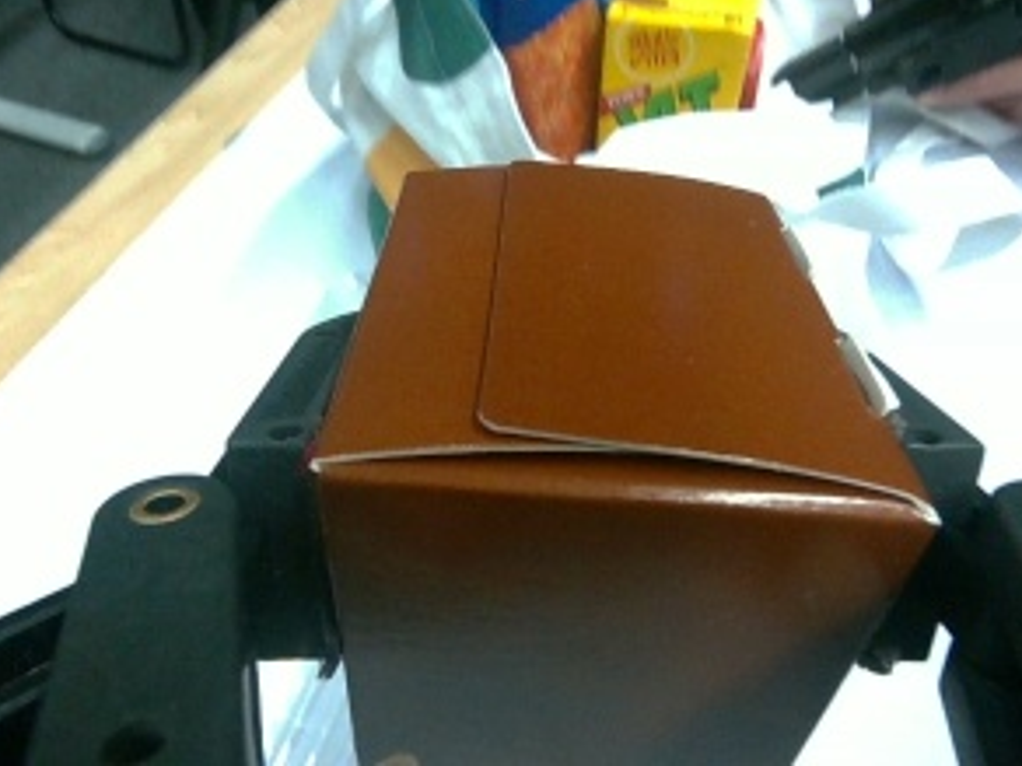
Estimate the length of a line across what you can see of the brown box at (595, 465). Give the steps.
Real span ≈ 5.5 cm
Opposite edges: (313, 465), (911, 465)
Span in the image = 911 - 313 = 598 px
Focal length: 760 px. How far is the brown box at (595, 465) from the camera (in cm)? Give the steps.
Distance from the camera = focal length × real span / span in the image = 760 × 5.5 / 598 = 7.0 cm
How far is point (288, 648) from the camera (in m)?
0.083
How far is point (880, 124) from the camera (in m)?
0.438
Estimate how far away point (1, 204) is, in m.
1.407
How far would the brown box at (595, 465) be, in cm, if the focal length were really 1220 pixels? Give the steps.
Distance from the camera = focal length × real span / span in the image = 1220 × 5.5 / 598 = 11.2 cm
